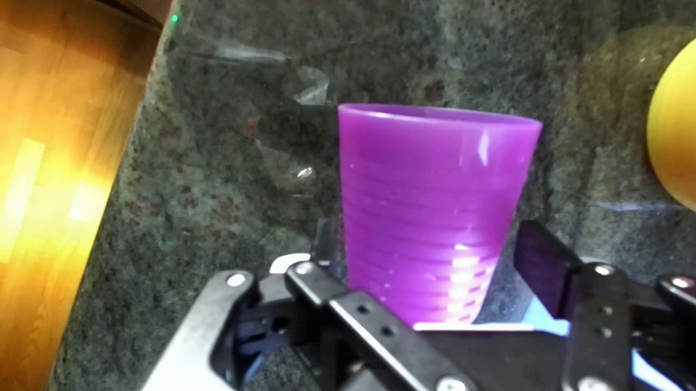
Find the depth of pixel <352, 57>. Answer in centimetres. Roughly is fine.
about 19cm

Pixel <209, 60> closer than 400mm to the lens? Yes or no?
yes

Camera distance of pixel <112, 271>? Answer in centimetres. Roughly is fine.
about 19cm

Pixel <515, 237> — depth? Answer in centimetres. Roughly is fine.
about 21cm

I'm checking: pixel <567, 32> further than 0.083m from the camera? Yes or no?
yes

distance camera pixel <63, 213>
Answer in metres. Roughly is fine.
about 1.11m

